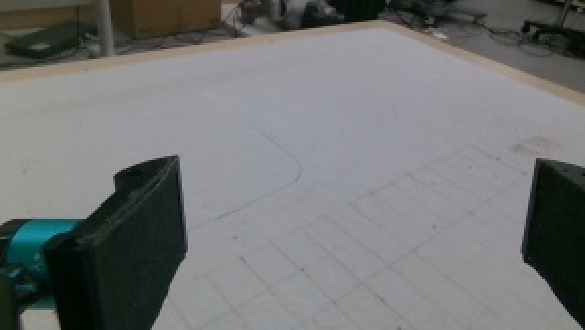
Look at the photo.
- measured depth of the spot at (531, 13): 377 cm
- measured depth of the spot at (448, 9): 324 cm
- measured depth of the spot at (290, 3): 250 cm
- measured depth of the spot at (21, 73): 38 cm
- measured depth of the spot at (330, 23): 241 cm
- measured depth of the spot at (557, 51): 297 cm
